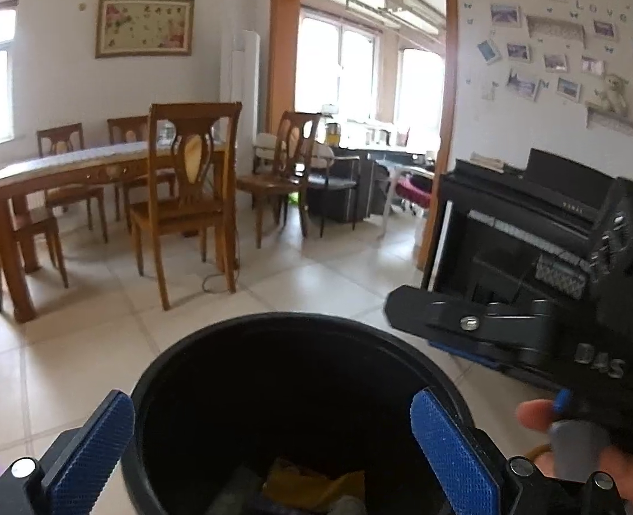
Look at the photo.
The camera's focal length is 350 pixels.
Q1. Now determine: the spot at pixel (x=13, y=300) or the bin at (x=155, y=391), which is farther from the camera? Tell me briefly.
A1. The spot at pixel (x=13, y=300) is further.

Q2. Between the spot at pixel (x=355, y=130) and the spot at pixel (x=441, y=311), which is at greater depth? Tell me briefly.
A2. The spot at pixel (x=355, y=130) is the more distant one.

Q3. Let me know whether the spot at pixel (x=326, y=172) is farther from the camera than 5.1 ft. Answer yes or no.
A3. Yes

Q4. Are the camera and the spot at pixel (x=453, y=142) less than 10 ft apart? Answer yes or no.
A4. Yes

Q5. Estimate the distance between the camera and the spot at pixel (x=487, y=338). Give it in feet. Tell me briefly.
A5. It's roughly 0.3 ft from the lens.

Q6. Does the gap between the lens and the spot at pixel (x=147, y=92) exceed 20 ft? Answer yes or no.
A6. No

